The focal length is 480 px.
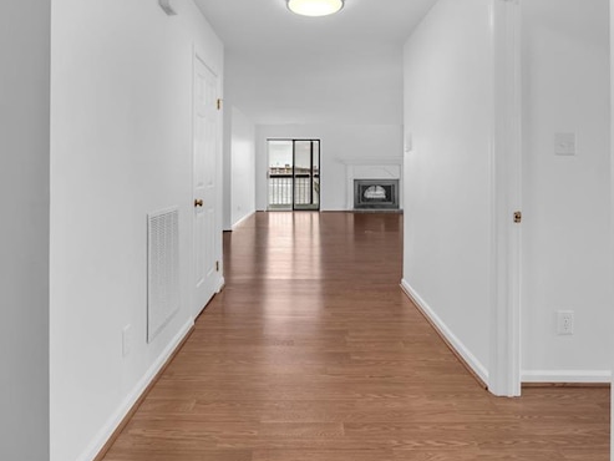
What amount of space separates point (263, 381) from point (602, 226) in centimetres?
192

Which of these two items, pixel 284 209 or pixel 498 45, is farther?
pixel 284 209

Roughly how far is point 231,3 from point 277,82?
3.18 metres

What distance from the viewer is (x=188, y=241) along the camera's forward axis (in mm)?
3257

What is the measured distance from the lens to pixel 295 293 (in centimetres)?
445

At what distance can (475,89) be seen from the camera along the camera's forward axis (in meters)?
2.64

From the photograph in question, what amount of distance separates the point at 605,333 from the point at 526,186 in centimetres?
87

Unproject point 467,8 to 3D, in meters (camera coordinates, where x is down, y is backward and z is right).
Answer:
(-1.28, -2.74, 0.93)

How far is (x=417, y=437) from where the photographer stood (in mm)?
1981

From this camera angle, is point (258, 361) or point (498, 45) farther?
point (258, 361)

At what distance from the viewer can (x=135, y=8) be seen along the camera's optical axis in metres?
2.19

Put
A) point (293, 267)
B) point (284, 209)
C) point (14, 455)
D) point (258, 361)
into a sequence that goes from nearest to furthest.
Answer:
point (14, 455)
point (258, 361)
point (293, 267)
point (284, 209)

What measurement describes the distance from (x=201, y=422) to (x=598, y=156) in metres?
2.31

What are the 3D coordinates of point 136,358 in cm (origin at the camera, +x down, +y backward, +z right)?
(61, -228, -81)

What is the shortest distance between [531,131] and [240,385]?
6.45 ft

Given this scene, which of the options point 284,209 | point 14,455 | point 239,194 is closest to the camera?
point 14,455

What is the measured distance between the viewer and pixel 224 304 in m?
4.04

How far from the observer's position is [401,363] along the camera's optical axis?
280 cm

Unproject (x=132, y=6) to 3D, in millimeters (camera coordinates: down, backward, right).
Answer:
(-1018, -2154, -795)

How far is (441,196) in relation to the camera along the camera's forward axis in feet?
11.0

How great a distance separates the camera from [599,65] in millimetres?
2387

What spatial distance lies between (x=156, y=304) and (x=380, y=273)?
3235 mm

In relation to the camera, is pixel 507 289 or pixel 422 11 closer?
pixel 507 289
